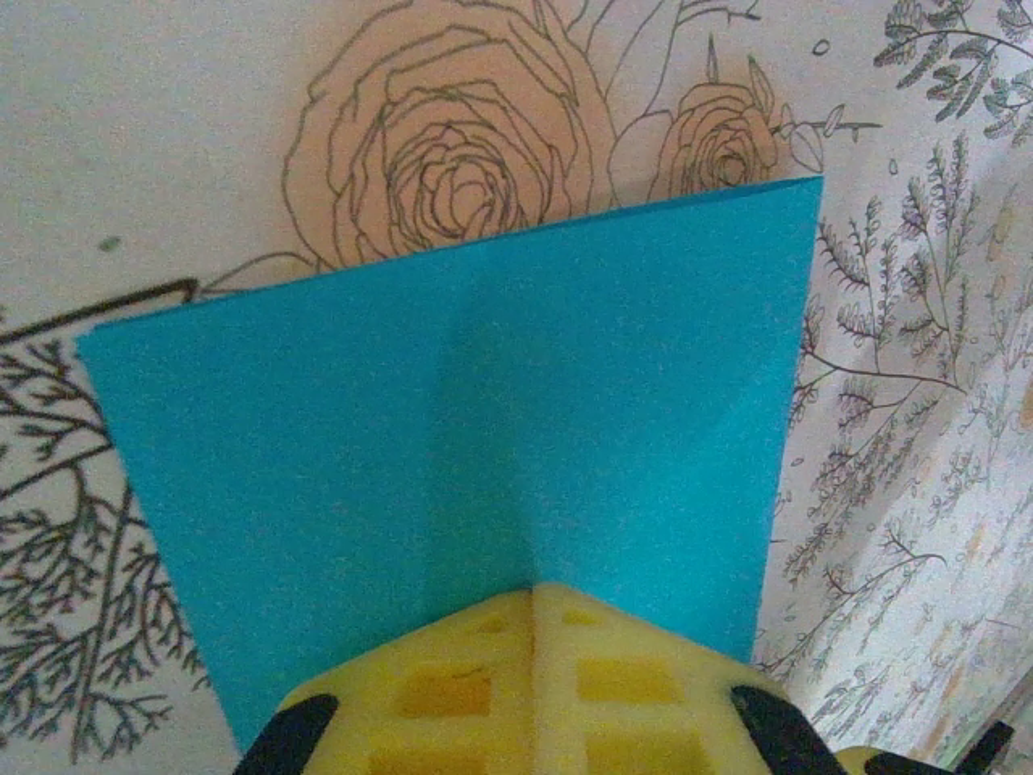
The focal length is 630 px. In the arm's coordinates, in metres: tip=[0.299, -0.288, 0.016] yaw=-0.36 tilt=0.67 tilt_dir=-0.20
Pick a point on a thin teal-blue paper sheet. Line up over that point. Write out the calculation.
Thin teal-blue paper sheet: pixel (367, 451)
Going straight down, the gripper lands at: (529, 614)
Error right in the image ~ -0.023 m
Error up in the image ~ 0.035 m
Image right, in the arm's axes = (cos(yaw), sin(yaw)) = (cos(-0.36), sin(-0.36)) = (0.936, -0.352)
Image up, in the arm's axes = (-sin(yaw), cos(yaw)) = (0.352, 0.936)
Move = error right * image right + error up * image up = -0.023 * (0.936, -0.352) + 0.035 * (0.352, 0.936) = (-0.009, 0.041) m
New position = tip + move = (0.299, -0.288) + (-0.009, 0.041) = (0.290, -0.247) m
Length of the move = sqrt((-0.009)**2 + 0.041**2) = 0.042 m
Already lined up (within 0.02 m)? 0.042 >= 0.02, so no
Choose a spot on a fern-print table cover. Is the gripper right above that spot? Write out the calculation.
Fern-print table cover: pixel (199, 152)
Going straight down, the gripper lands at: (529, 614)
Error right in the image ~ -0.034 m
Error up in the image ~ 0.066 m
Image right, in the arm's axes = (cos(yaw), sin(yaw)) = (cos(-0.36), sin(-0.36)) = (0.936, -0.352)
Image up, in the arm's axes = (-sin(yaw), cos(yaw)) = (0.352, 0.936)
Move = error right * image right + error up * image up = -0.034 * (0.936, -0.352) + 0.066 * (0.352, 0.936) = (-0.009, 0.074) m
New position = tip + move = (0.299, -0.288) + (-0.009, 0.074) = (0.290, -0.214) m
Length of the move = sqrt((-0.009)**2 + 0.074**2) = 0.075 m
Lined up (within 0.02 m)? 0.075 >= 0.02, so no
